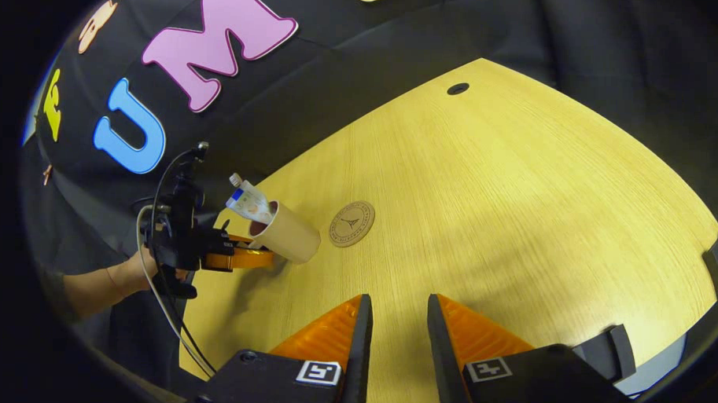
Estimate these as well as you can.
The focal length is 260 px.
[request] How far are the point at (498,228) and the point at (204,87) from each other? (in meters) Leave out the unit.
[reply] 0.719
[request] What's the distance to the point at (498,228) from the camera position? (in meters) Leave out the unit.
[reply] 0.251
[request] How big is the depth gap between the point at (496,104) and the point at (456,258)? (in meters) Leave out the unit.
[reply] 0.127
